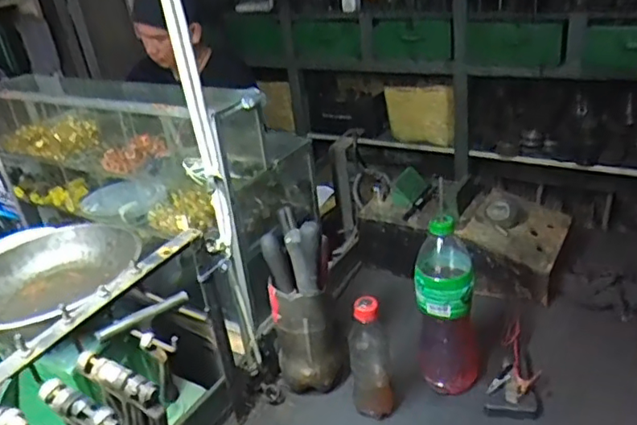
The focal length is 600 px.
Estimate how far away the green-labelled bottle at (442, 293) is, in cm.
82.6
